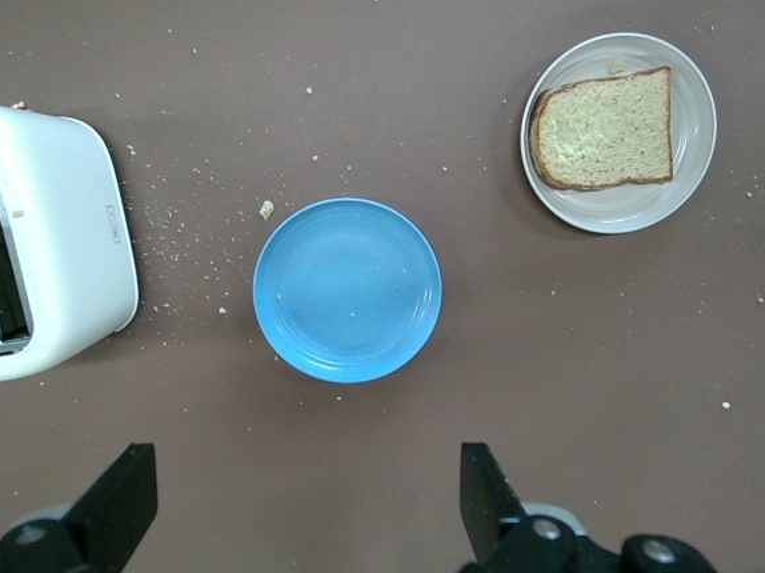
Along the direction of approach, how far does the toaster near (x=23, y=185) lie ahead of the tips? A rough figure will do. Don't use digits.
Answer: Twenty-four centimetres
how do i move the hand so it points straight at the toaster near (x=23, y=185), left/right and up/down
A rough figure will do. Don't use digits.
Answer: Left twenty-four centimetres, up ten centimetres
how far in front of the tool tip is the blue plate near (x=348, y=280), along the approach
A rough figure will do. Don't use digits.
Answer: Forty centimetres
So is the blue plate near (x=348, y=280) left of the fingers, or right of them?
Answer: Right
